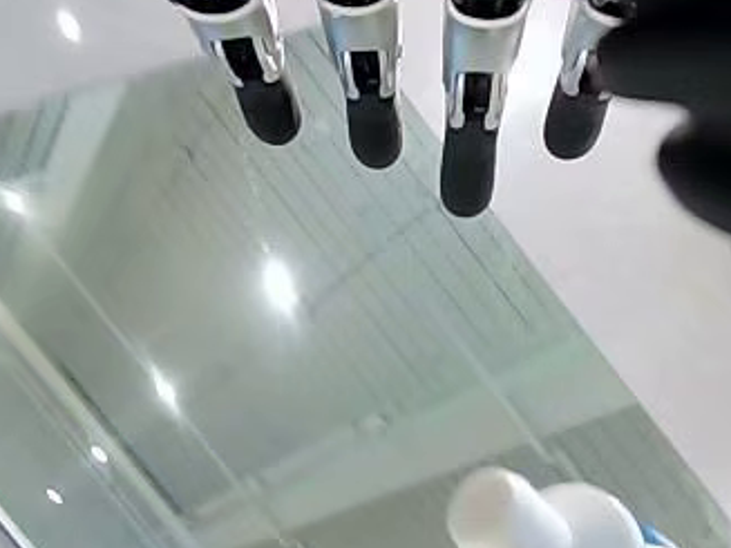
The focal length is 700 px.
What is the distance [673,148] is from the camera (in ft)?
0.24

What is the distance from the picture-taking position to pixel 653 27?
58 mm

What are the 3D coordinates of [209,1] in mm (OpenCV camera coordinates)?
(-29, -52, 135)

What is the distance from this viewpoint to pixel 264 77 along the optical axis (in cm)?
15.7

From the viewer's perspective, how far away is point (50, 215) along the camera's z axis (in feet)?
1.83

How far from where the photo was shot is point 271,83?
0.16 metres

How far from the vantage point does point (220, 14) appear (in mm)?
139

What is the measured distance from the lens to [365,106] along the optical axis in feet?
0.57

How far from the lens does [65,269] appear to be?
1.788 feet

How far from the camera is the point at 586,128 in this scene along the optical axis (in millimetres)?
178
